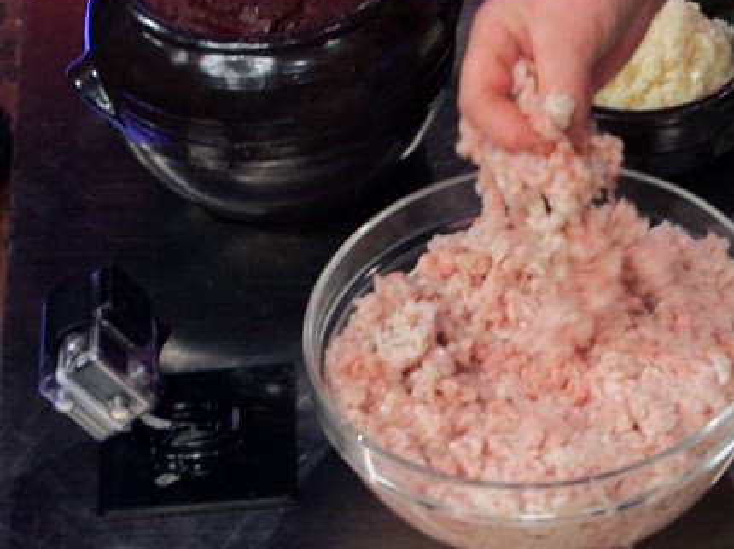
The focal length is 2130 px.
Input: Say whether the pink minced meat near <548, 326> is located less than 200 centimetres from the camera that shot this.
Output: Yes
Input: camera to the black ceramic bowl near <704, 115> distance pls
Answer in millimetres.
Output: 1173
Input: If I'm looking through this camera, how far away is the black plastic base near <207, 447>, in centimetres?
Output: 109.4
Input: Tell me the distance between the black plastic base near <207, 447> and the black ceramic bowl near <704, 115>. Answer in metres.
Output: 0.325
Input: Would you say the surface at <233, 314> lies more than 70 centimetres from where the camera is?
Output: Yes
